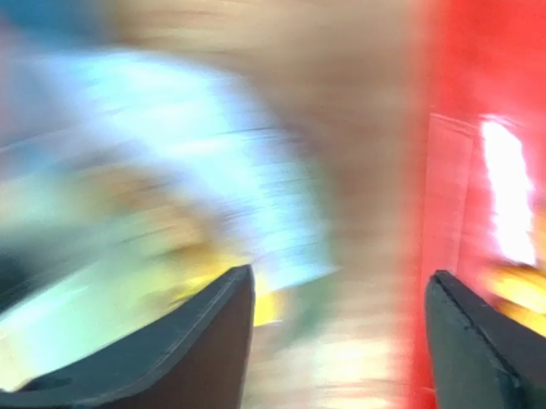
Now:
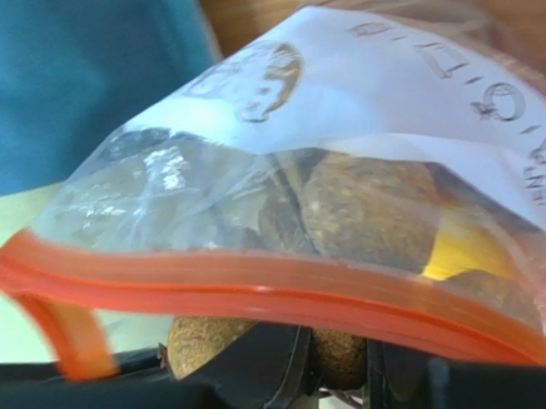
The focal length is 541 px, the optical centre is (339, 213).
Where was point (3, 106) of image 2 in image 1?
out of view
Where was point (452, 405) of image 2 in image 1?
on the gripper
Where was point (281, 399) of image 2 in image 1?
on the gripper
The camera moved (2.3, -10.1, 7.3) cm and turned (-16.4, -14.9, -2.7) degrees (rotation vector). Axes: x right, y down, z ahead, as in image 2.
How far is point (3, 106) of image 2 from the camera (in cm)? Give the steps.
Match in image 1: out of view, so can't triangulate
Estimated depth ≈ 23.1 cm
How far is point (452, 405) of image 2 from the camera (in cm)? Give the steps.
Match in image 1: it moves with the camera, so can't triangulate
Estimated depth ≈ 3.5 cm
